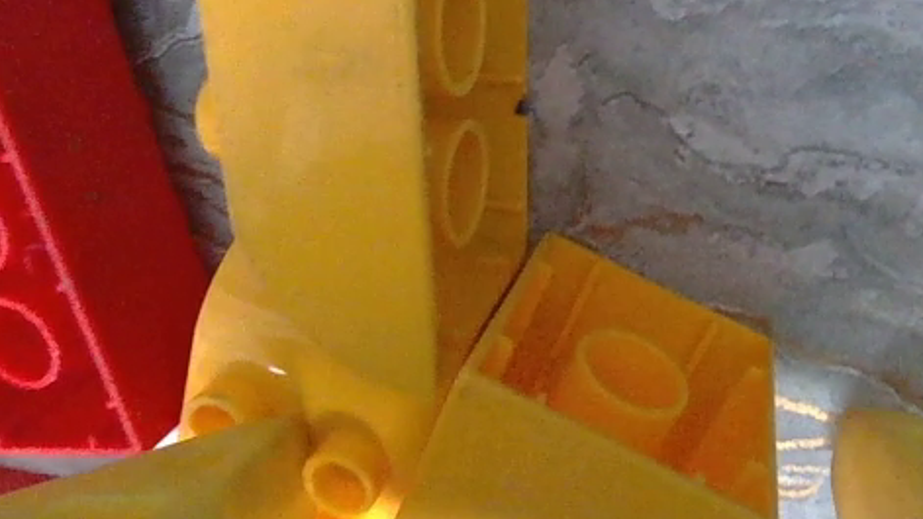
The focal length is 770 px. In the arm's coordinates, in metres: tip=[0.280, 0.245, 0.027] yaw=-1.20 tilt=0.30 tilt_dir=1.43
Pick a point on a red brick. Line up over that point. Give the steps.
Red brick: pixel (36, 208)
Where the gripper would land: (575, 451)
Offset right in the picture ~ -0.058 m
Offset up in the picture ~ 0.032 m
Picture right, in the arm's axes = (cos(yaw), sin(yaw)) = (cos(-1.20), sin(-1.20)) = (0.362, -0.932)
Picture up, in the arm's axes = (-sin(yaw), cos(yaw)) = (0.932, 0.362)
Move = offset right * picture right + offset up * picture up = -0.058 * (0.362, -0.932) + 0.032 * (0.932, 0.362) = (0.009, 0.066) m
Target = tip + move = (0.280, 0.245) + (0.009, 0.066) = (0.289, 0.311) m
Distance to move = sqrt(0.009**2 + 0.066**2) = 0.067 m
Lined up already (within 0.02 m)? 0.067 >= 0.02, so no
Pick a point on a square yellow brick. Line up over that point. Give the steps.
Square yellow brick: pixel (584, 476)
Where the gripper would land: (575, 451)
Offset right in the picture ~ 0.006 m
Offset up in the picture ~ 0.013 m, after correcting for the viewing angle (in raw pixels, the point is below the landing spot)
Picture right, in the arm's axes = (cos(yaw), sin(yaw)) = (cos(-1.20), sin(-1.20)) = (0.362, -0.932)
Picture up, in the arm's axes = (-sin(yaw), cos(yaw)) = (0.932, 0.362)
Move = offset right * picture right + offset up * picture up = 0.006 * (0.362, -0.932) + 0.013 * (0.932, 0.362) = (0.014, -0.001) m
Target = tip + move = (0.280, 0.245) + (0.014, -0.001) = (0.294, 0.244) m
Distance to move = sqrt(0.014**2 + (-0.001)**2) = 0.014 m
Lined up already (within 0.02 m)? 0.014 < 0.02, so yes
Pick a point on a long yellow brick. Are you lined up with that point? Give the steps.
Long yellow brick: pixel (351, 44)
Where the gripper would land: (575, 451)
Offset right in the picture ~ -0.012 m
Offset up in the picture ~ 0.053 m
Picture right, in the arm's axes = (cos(yaw), sin(yaw)) = (cos(-1.20), sin(-1.20)) = (0.362, -0.932)
Picture up, in the arm's axes = (-sin(yaw), cos(yaw)) = (0.932, 0.362)
Move = offset right * picture right + offset up * picture up = -0.012 * (0.362, -0.932) + 0.053 * (0.932, 0.362) = (0.045, 0.030) m
Target = tip + move = (0.280, 0.245) + (0.045, 0.030) = (0.325, 0.275) m
Distance to move = sqrt(0.045**2 + 0.030**2) = 0.054 m
Lined up (within 0.02 m)? 0.054 >= 0.02, so no
